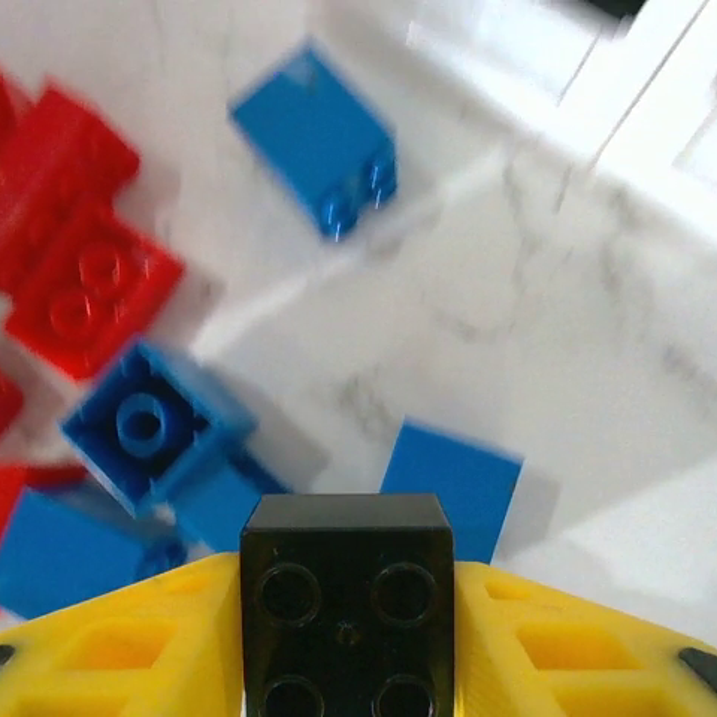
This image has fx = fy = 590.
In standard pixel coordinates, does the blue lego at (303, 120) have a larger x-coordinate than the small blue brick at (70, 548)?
yes

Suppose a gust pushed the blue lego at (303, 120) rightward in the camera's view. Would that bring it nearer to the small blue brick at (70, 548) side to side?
no

